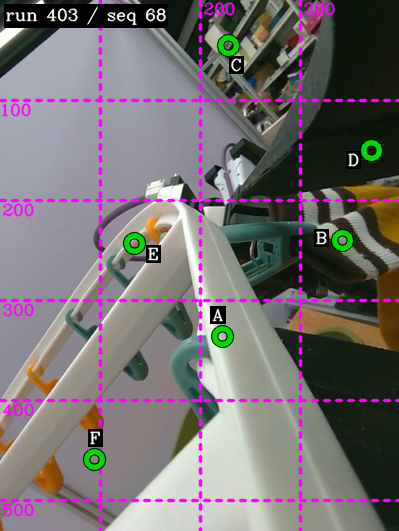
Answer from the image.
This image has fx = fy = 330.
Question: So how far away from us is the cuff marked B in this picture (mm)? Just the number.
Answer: 233

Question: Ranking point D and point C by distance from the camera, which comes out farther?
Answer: point C

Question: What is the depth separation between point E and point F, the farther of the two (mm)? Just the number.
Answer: 619

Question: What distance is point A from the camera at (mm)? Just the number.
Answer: 84

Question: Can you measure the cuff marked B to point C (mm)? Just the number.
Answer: 4647

